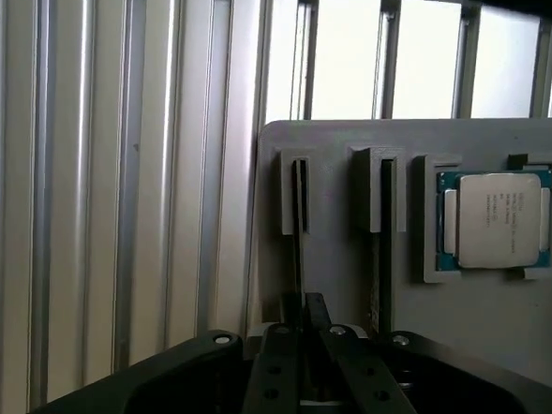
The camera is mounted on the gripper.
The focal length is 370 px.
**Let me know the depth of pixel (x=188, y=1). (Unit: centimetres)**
17.4 cm

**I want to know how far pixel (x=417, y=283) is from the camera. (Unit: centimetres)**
17.8 cm

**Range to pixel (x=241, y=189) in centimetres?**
17.9 cm

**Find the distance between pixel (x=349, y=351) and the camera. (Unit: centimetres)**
9.8 cm

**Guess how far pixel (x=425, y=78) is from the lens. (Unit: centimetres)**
18.1 cm

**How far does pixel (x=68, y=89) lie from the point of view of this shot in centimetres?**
17.3 cm

